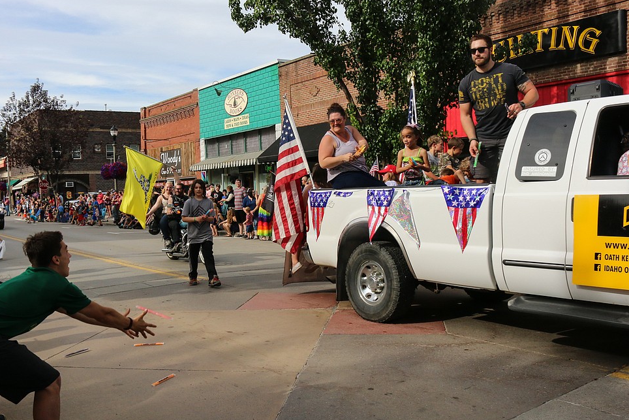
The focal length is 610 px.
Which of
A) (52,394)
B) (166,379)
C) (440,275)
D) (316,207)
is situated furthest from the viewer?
(316,207)

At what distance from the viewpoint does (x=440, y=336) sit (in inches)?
242

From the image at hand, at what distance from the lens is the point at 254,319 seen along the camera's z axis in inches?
283

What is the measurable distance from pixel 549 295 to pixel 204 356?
10.2 feet

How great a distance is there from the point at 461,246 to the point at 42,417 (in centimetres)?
385

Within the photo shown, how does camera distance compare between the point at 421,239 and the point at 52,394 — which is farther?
the point at 421,239

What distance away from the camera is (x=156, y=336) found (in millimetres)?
6436

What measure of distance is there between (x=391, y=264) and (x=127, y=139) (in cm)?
5978

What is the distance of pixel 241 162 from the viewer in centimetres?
2880

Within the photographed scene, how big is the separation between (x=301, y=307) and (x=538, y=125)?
3.76 m

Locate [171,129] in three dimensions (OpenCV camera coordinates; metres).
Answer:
(-8.88, -5.01, 37.85)

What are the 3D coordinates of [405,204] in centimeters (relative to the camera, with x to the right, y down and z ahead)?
(93, -6, 629)

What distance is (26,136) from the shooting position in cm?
4233

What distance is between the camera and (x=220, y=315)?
7.45 metres

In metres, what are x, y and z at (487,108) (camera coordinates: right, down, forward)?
(1.83, -1.07, 6.59)

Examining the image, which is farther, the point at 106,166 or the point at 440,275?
the point at 106,166

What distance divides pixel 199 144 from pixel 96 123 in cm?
2999

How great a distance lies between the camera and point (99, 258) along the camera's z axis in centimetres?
1407

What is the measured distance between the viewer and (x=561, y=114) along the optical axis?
524 centimetres

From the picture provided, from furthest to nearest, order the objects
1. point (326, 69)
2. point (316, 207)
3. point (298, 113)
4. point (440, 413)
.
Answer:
point (298, 113)
point (326, 69)
point (316, 207)
point (440, 413)

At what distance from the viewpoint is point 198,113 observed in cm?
3444

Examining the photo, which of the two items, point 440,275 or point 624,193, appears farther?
point 440,275

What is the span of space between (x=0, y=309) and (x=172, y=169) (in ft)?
40.6
